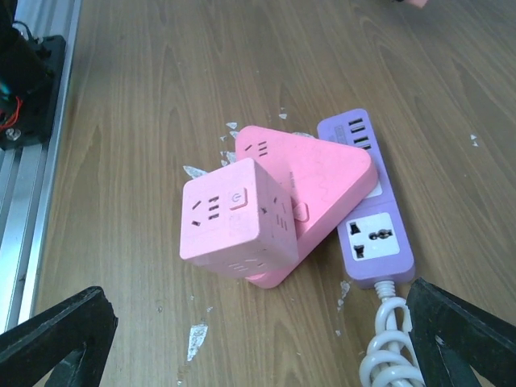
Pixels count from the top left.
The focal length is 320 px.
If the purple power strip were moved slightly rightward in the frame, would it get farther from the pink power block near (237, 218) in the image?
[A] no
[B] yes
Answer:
[B]
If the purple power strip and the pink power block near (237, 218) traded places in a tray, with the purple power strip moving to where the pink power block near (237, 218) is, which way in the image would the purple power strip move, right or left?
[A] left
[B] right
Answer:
[A]
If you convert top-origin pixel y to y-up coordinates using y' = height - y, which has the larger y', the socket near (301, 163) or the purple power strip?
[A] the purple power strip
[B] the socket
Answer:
[B]
